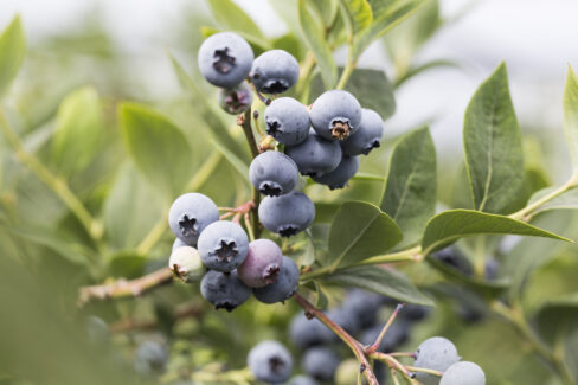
the fruit cluster stem at pixel (340,334) depth value	267 millimetres
true distance the green leaf at pixel (474,226) to the brown stem at pixel (254,152)	73 millimetres
the unripe green blueberry at pixel (186,264) distance to camera	259 millimetres
